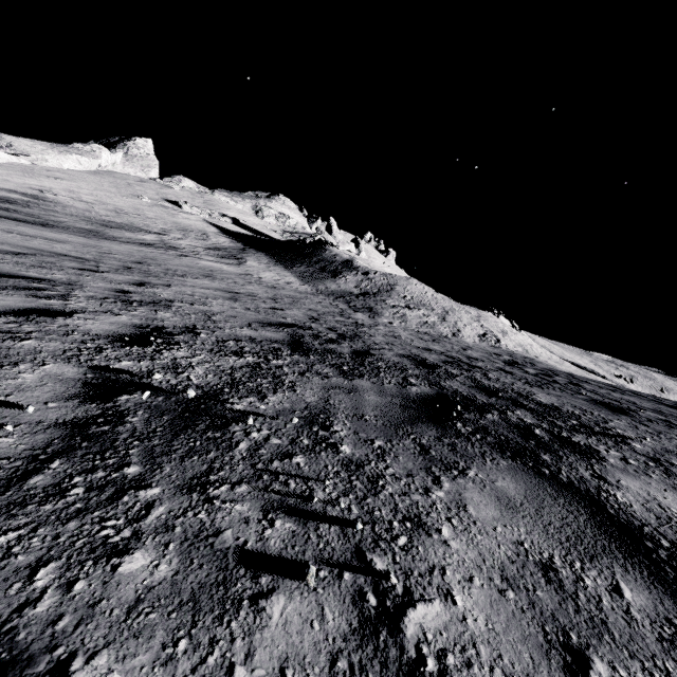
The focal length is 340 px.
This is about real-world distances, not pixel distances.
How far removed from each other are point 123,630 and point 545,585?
4.73 ft

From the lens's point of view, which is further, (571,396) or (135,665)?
(571,396)

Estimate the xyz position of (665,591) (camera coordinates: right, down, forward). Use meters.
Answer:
(1.39, 1.08, 1.44)

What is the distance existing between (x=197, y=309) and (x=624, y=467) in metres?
5.89

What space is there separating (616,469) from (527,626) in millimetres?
2043

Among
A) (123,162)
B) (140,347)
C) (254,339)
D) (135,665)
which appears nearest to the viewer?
(135,665)

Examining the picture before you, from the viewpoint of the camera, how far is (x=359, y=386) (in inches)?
140

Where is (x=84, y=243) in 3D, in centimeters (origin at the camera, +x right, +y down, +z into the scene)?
(-830, -309, 1105)

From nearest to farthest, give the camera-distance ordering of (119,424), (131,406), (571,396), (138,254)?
1. (119,424)
2. (131,406)
3. (571,396)
4. (138,254)

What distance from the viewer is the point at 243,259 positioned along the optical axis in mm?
21609

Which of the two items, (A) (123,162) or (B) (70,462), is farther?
(A) (123,162)

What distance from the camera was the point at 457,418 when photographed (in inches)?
122

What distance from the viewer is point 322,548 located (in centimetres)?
126

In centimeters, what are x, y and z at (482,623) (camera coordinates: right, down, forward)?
(47, 93, 110)

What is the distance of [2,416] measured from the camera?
1698mm

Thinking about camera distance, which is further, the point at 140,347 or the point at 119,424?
the point at 140,347

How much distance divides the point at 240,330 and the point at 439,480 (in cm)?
394

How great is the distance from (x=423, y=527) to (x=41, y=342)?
313 centimetres

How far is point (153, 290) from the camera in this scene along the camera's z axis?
21.8 feet

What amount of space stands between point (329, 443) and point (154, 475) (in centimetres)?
98

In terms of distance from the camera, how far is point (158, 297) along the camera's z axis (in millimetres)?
5965

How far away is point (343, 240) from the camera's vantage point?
117 ft

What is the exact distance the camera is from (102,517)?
1.22 metres
